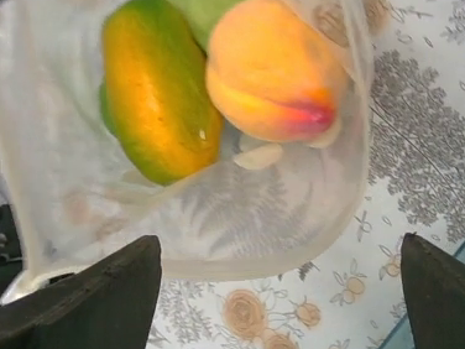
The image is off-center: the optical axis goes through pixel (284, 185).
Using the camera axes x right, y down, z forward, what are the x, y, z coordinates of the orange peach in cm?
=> (-0.4, -5.3, 24.4)
